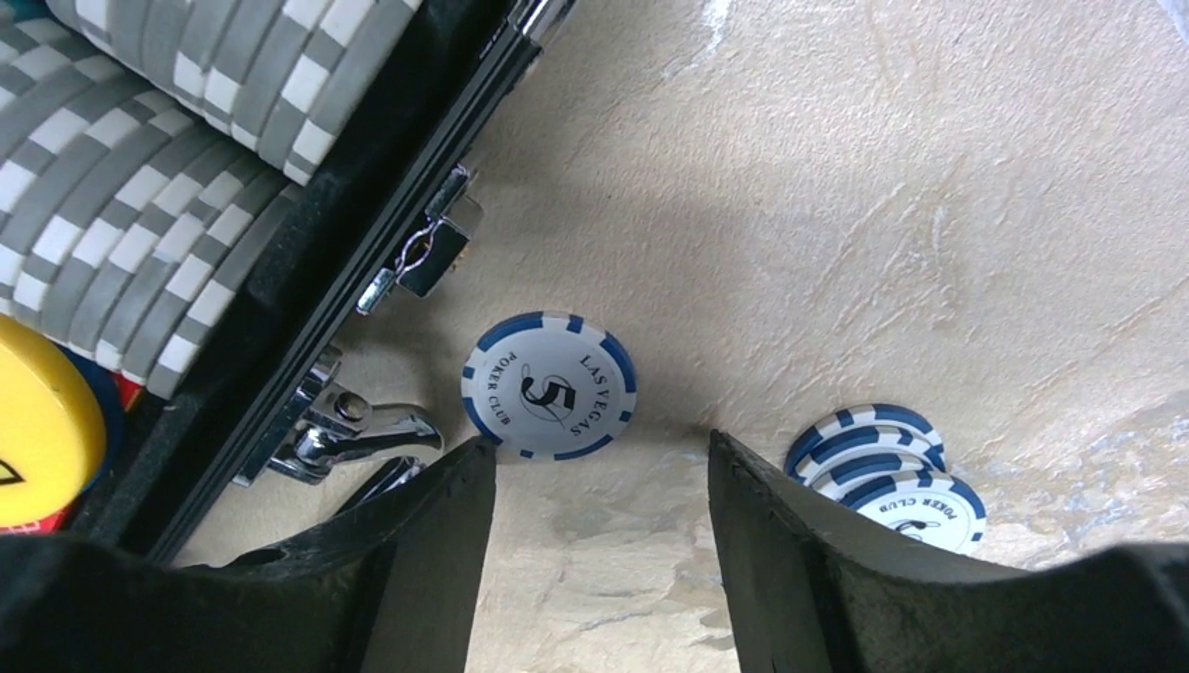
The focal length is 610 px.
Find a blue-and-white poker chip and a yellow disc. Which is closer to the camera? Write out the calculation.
Blue-and-white poker chip: pixel (547, 372), depth ≈ 13.9 cm
Yellow disc: pixel (51, 417), depth ≈ 9.5 cm
Comparison: 9.5 < 13.9
Answer: yellow disc
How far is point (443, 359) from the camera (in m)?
0.14
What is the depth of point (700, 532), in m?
0.17
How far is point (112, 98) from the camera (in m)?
0.08
